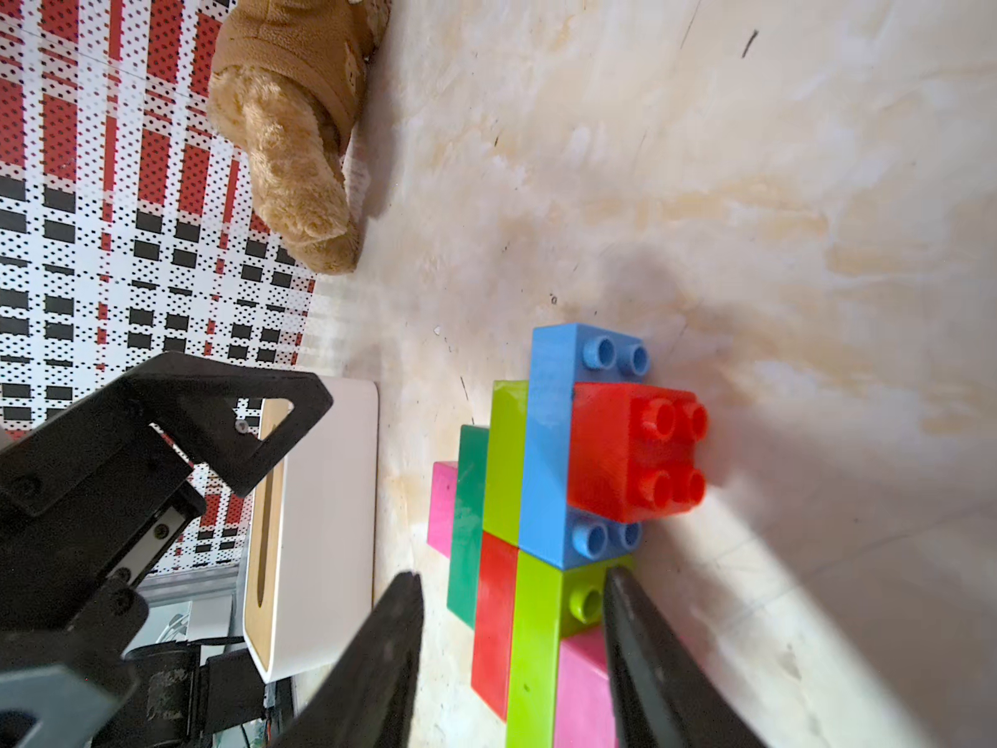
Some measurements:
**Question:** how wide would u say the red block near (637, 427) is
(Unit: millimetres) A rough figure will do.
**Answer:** 34 mm

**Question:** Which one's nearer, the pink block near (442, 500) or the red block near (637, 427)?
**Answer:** the red block

